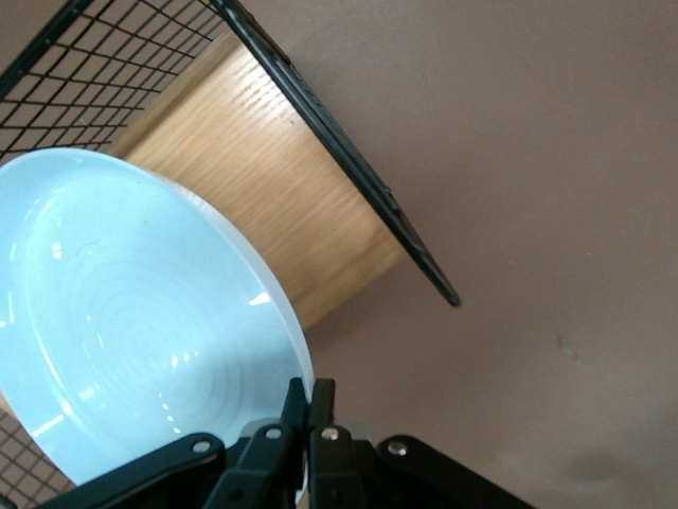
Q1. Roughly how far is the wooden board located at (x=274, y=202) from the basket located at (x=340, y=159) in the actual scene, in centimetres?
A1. 5.9

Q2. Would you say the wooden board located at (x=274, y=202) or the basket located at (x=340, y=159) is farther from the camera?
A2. wooden board

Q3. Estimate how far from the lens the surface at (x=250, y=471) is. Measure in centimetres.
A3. 9.6

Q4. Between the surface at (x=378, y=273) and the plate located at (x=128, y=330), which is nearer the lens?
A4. plate located at (x=128, y=330)

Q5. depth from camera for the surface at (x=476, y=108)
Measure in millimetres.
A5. 365

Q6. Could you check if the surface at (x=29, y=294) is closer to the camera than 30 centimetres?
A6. yes

